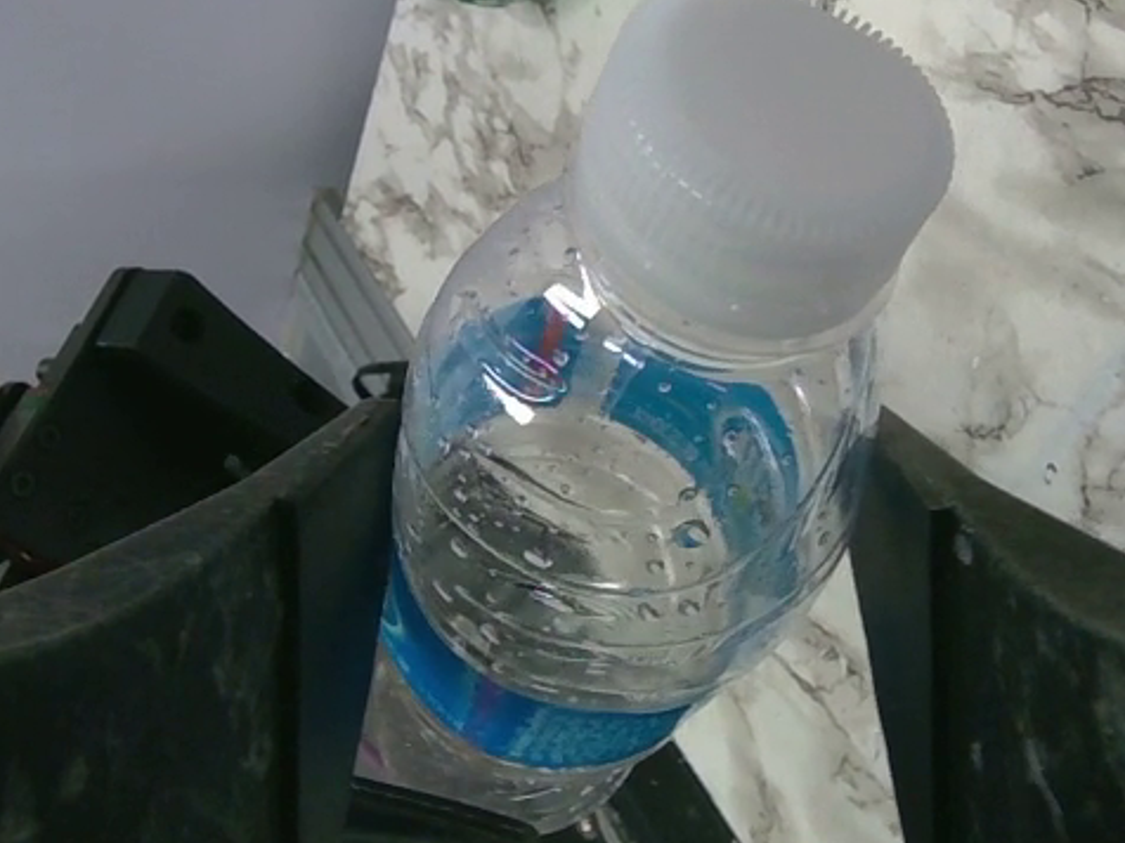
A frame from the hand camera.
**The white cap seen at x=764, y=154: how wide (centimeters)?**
3.3 centimeters

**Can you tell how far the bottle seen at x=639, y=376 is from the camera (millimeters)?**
108 millimeters

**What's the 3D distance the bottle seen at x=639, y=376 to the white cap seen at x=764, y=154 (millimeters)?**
29 millimeters

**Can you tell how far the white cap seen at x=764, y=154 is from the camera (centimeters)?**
9.2 centimeters

